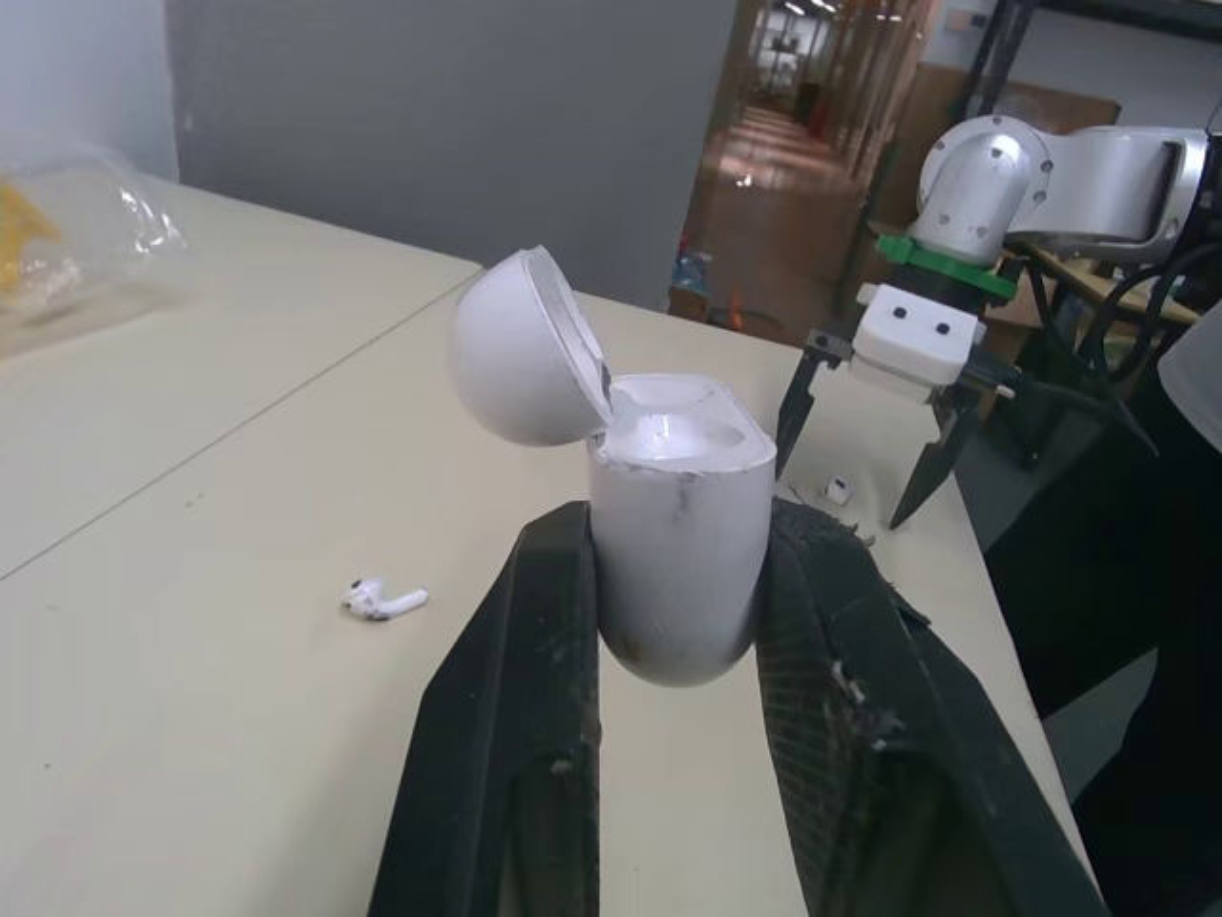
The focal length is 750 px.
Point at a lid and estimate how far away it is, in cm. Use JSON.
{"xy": [526, 348], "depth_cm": 7.5}
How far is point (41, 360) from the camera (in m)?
0.387
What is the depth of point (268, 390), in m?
0.401
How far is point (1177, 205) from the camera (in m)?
0.319
